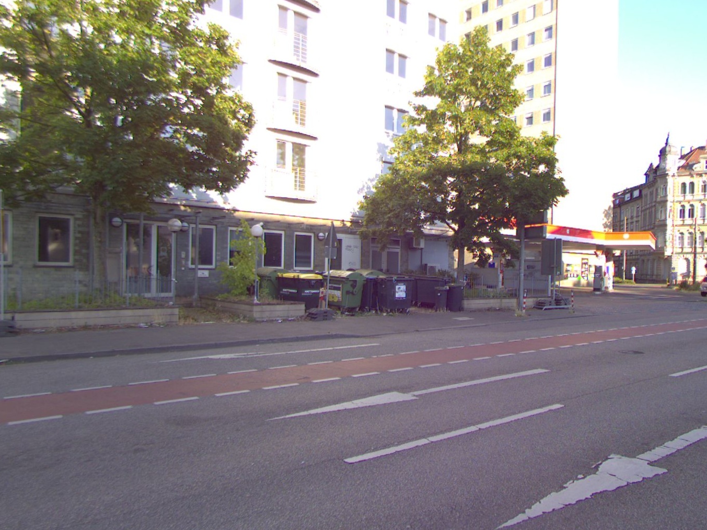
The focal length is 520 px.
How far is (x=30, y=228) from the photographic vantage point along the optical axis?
57.0 feet

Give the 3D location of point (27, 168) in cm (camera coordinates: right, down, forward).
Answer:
(-760, -218, 1301)

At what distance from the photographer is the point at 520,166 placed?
20.5m

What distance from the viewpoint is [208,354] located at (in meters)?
10.3

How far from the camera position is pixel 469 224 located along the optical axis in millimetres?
24089

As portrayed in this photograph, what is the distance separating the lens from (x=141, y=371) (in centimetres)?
851

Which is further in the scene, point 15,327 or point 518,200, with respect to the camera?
point 518,200

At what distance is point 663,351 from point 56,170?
51.1 ft

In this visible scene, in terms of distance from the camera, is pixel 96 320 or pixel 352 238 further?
pixel 352 238

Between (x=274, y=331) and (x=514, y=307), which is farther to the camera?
(x=514, y=307)

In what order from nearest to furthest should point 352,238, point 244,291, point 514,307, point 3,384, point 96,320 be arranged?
point 3,384, point 96,320, point 244,291, point 514,307, point 352,238

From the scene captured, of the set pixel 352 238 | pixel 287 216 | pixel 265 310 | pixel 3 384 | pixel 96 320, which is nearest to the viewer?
pixel 3 384

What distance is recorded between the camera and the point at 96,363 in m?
9.31

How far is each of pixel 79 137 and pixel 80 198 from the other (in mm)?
6887

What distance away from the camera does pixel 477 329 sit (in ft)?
49.3

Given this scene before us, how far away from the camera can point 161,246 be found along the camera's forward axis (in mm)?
19906

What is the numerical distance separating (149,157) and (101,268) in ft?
11.2

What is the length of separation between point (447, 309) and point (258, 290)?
7579 mm

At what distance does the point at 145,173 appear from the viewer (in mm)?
12816

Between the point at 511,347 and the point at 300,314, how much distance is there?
7475mm

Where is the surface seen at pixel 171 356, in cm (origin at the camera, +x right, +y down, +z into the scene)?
(-338, 166, 1007)

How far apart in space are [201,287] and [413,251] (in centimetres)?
1149

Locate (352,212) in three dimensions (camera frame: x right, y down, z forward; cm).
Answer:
(3, -241, 2509)
